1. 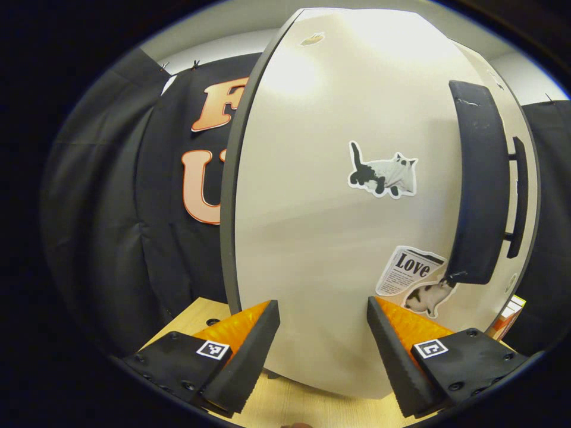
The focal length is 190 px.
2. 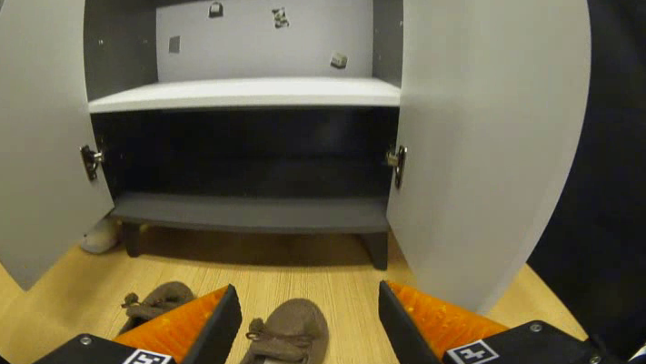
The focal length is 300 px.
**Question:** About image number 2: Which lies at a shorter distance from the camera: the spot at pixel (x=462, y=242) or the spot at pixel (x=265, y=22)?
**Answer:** The spot at pixel (x=462, y=242).

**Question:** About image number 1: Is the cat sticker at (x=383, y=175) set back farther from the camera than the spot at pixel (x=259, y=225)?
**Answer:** No.

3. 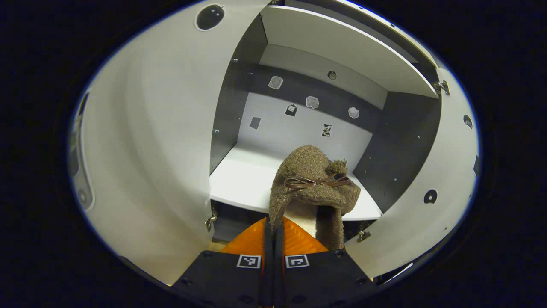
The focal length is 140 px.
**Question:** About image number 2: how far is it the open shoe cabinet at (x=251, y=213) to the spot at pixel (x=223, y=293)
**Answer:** ~30.3 cm.

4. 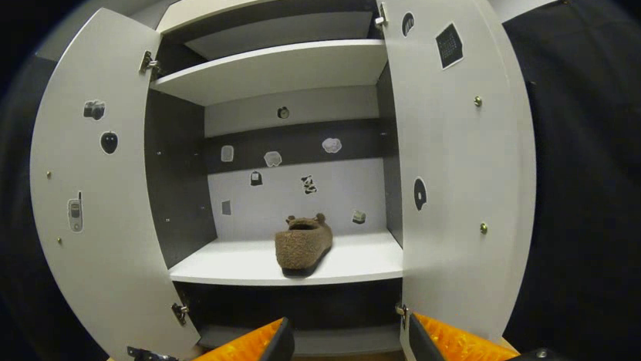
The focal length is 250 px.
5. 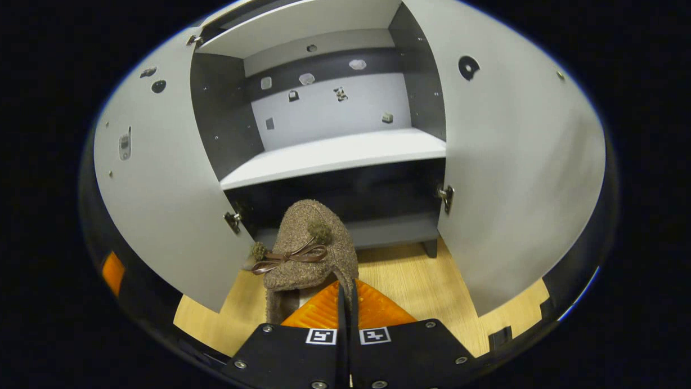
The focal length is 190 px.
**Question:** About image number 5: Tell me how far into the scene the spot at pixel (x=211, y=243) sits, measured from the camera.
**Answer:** ~26.7 cm.

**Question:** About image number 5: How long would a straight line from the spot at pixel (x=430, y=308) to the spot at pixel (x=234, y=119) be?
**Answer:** ~74.8 cm.

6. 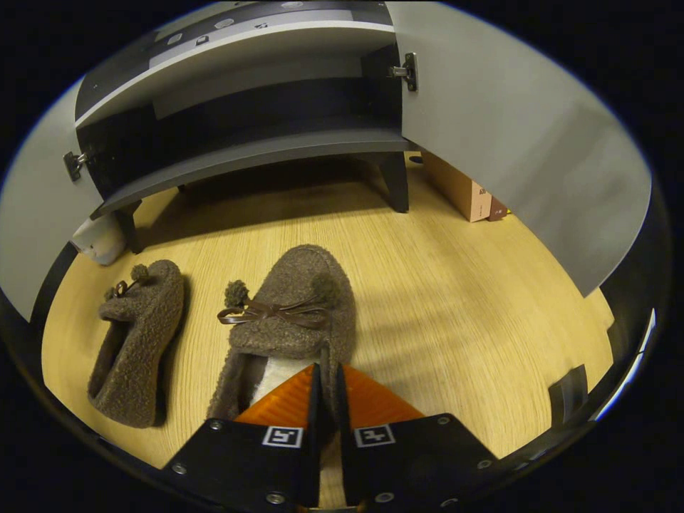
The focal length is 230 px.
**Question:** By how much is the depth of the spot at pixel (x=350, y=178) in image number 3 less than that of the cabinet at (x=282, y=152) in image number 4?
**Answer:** 18.4 cm.

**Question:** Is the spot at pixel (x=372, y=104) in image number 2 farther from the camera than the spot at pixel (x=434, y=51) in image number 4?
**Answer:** Yes.

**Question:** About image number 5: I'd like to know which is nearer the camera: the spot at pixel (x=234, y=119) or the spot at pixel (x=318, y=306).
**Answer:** The spot at pixel (x=318, y=306).

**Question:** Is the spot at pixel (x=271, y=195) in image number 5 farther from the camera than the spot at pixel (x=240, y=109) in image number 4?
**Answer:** No.

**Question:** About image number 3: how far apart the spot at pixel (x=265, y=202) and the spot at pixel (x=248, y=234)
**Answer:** ~17.5 cm.

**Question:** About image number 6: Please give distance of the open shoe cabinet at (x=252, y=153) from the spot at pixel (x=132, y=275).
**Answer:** ~20.1 cm.

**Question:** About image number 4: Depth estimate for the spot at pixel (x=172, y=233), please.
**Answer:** ~47.0 cm.

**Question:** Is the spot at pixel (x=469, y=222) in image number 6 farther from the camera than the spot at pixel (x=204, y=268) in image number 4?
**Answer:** No.

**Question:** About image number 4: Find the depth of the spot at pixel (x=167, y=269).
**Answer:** ~41.4 cm.

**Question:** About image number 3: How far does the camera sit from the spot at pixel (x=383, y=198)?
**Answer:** ~30.9 cm.

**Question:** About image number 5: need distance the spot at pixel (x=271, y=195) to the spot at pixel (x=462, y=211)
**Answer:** ~53.2 cm.

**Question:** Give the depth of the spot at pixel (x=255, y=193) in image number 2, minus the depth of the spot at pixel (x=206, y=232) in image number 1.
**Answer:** -28.3 cm.

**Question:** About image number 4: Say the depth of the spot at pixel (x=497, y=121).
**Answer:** ~12.1 cm.

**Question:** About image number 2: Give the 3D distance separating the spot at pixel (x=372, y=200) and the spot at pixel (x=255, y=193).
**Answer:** ~20.1 cm.

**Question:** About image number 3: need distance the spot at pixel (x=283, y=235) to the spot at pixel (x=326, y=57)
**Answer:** ~56.4 cm.

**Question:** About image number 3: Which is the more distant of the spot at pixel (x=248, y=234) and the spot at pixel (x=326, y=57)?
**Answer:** The spot at pixel (x=326, y=57).

